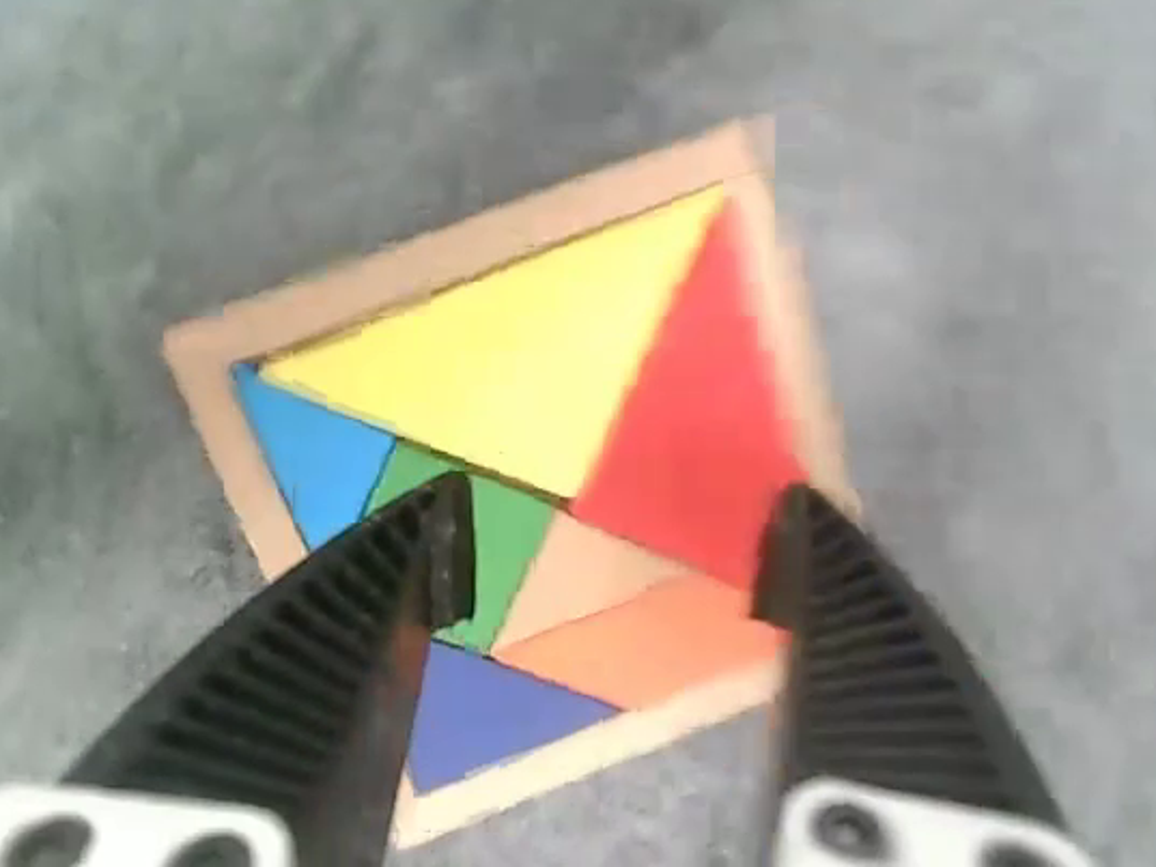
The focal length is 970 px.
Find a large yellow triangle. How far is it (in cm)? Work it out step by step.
Location: (506, 373)
Opposite edges: (489, 273), (575, 491)
Apparent size = sqrt((575 - 489)^2 + (491 - 273)^2) = 234 px
Physical size: about 4.9 cm
Depth = focal length * physical size / apparent size = 970 * 4.9 / 234 = 20.3 cm
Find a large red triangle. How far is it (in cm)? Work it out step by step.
Location: (694, 467)
Opposite edges: (644, 358), (787, 428)
Apparent size = sqrt((787 - 644)^2 + (428 - 358)^2) = 159 px
Physical size: about 3.5 cm
Depth = focal length * physical size / apparent size = 970 * 3.5 / 159 = 21.4 cm
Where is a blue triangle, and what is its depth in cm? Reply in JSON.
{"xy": [326, 457], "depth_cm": 18.9}
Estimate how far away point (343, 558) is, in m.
0.11
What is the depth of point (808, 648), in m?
0.10
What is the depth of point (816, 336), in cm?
21.0
